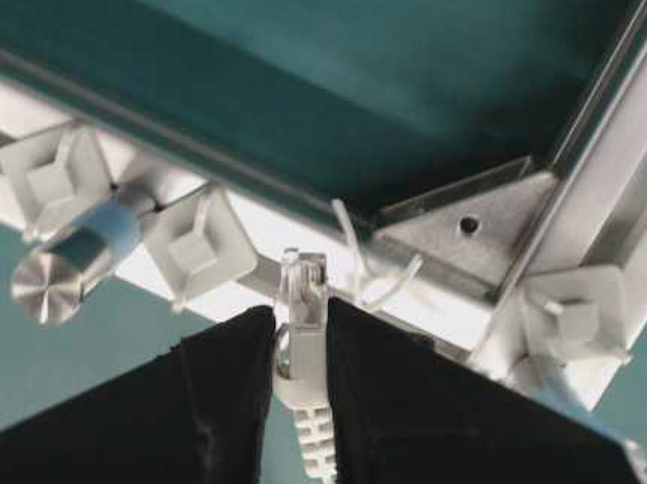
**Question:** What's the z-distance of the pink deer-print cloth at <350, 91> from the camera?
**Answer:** Not found

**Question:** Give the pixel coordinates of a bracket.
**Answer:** <471, 241>

